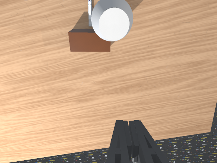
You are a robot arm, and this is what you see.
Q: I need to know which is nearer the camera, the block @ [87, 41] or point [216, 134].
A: the block @ [87, 41]
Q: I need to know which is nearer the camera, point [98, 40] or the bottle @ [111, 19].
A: the bottle @ [111, 19]
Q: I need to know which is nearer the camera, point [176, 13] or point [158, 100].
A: point [176, 13]
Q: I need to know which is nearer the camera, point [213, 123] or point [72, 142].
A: point [72, 142]
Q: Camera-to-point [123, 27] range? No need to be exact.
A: 14 cm
